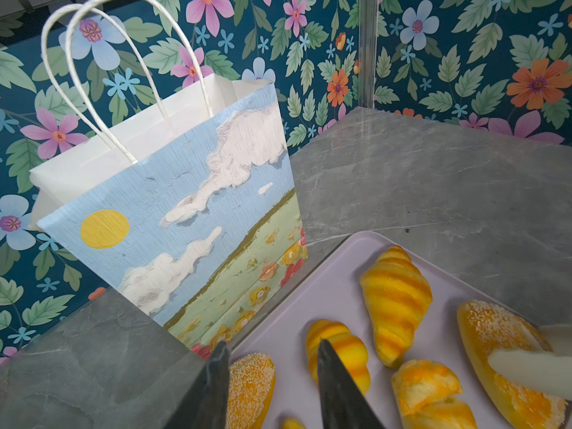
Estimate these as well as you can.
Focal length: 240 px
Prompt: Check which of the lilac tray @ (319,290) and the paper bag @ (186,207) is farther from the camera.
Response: the lilac tray

